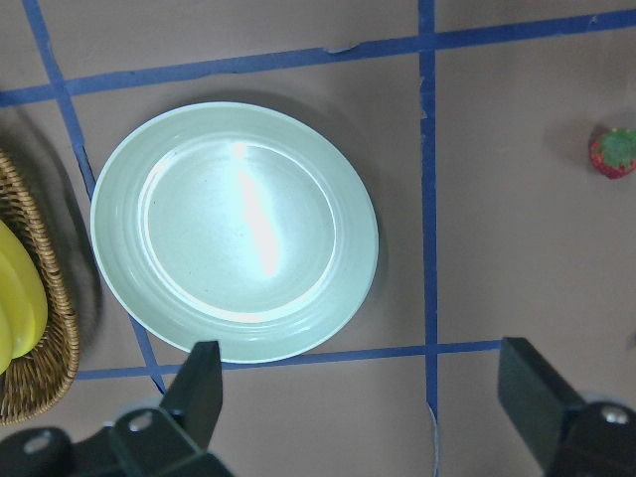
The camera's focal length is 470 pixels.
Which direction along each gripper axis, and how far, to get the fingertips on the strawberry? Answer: Right: 16.3 centimeters, up: 6.5 centimeters, forward: 14.9 centimeters.
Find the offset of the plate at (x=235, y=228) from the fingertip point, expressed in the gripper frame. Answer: Left: 8.1 centimeters, up: 0.9 centimeters, forward: 17.9 centimeters.
